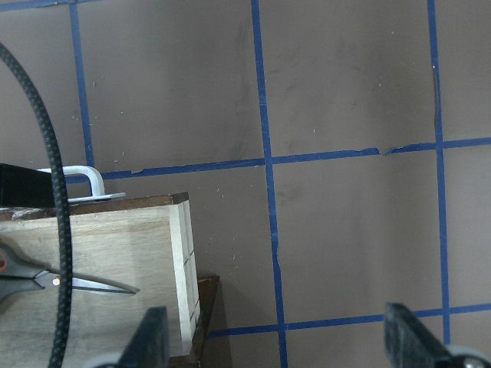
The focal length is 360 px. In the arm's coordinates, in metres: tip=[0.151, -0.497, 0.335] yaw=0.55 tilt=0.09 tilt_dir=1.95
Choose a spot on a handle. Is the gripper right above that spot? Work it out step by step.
Handle: at (14, 266)
Spot straight below the gripper: (254, 223)
Offset right in the image ≈ -0.224 m
Offset up in the image ≈ -0.013 m
Image right, in the arm's axes = (cos(yaw), sin(yaw)) = (cos(0.55), sin(0.55)) = (0.853, 0.523)
Image up, in the arm's axes = (-sin(yaw), cos(yaw)) = (-0.523, 0.853)
Move = offset right × image right + offset up × image up = -0.224 × (0.853, 0.523) + (-0.013) × (-0.523, 0.853) = (-0.184, -0.128) m
Target = tip + move = (0.151, -0.497) + (-0.184, -0.128) = (-0.033, -0.625) m
Length of the move = √((-0.184)² + (-0.128)²) = 0.224 m
Lined up (within 0.02 m)? 0.224 ≥ 0.02, so no
